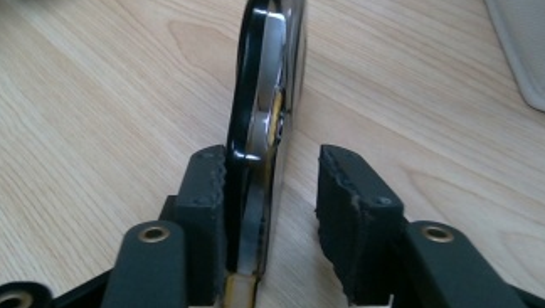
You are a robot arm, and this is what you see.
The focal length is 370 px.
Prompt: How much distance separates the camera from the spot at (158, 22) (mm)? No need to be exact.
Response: 175 millimeters

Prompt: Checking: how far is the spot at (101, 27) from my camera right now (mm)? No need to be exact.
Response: 176 millimeters

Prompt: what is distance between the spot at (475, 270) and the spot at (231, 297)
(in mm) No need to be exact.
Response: 59 millimeters

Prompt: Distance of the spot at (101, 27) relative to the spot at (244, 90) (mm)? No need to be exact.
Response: 128 millimeters

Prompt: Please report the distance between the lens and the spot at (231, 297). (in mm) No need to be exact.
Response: 96 millimeters

